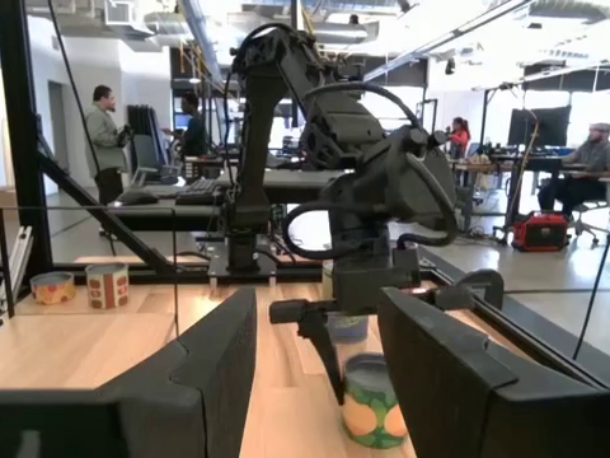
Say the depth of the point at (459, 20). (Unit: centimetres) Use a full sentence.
Along the camera's viewing axis, the point at (459, 20) is 490.8 cm out.
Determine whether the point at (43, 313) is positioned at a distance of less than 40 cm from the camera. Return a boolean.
False
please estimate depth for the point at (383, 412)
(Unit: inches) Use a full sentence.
The point at (383, 412) appears at a camera distance of 13.9 in.
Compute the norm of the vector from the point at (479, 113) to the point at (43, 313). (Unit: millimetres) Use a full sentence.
The segment joining the point at (479, 113) and the point at (43, 313) has a length of 5753 mm.
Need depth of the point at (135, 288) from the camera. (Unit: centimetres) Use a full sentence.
In camera coordinates, the point at (135, 288) has a depth of 71.4 cm.
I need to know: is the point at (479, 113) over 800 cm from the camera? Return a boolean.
False
